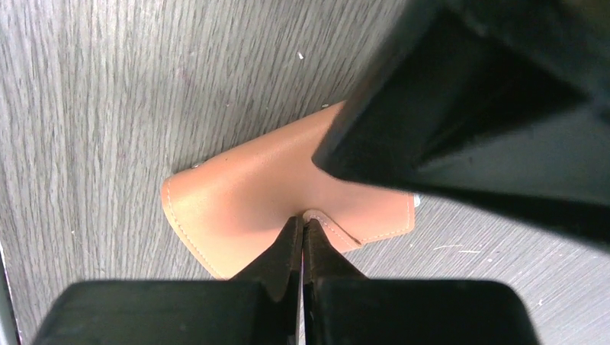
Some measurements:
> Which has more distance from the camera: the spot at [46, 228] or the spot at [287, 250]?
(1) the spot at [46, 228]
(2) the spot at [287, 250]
(1) the spot at [46, 228]
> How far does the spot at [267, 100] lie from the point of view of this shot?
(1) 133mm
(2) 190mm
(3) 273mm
(1) 133mm
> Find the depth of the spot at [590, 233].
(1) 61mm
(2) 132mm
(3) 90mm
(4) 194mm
(1) 61mm
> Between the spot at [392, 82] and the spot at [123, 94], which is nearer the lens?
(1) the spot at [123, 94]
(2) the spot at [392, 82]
(2) the spot at [392, 82]
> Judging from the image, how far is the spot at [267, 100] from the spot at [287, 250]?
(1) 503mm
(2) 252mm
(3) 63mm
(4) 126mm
(3) 63mm
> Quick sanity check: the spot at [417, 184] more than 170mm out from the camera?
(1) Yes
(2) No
(2) No
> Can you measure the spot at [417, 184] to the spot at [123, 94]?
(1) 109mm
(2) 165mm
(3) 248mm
(1) 109mm
